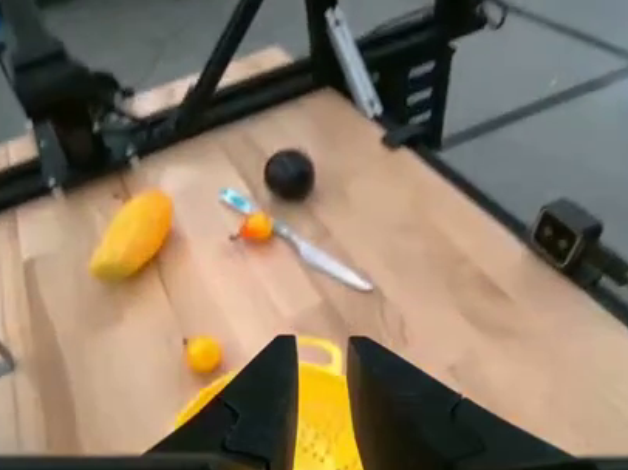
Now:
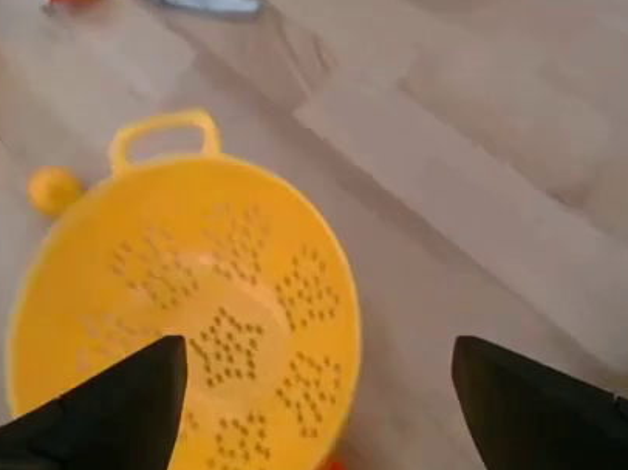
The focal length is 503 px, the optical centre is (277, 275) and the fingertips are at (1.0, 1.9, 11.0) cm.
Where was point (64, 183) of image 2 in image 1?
[214, 351]
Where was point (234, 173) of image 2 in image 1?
[339, 387]
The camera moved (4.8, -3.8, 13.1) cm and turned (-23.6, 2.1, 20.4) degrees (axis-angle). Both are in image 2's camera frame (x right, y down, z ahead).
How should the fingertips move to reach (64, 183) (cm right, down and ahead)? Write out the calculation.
Same point in image 1: (214, 351)
Lens distortion: small
With the camera's turn undone = (214, 351) rotated by (23.6, -2.1, -20.4) degrees = (188, 166)
Parallax in x = 188 - 64 = 124 px
Pixels from centre = 188 - 277 = -89 px
Depth = (focal length * move right - pixels from centre * move ahead) / parallax = (503 * 4.8 - (-89) * 13.1) / 124 = (2414.4 - (-1165.9)) / 124 = 3580.3 / 124 = 28.9 cm
Right of the camera: about -12.4 cm
Down from the camera: about -5.3 cm
Offset = (right, down, depth) - fingertips = (-12.4, -5.3, 28.9) - (1.0, 1.9, 11.0) = (-13.4, -7.2, 17.9) cm
Between the fingers? no
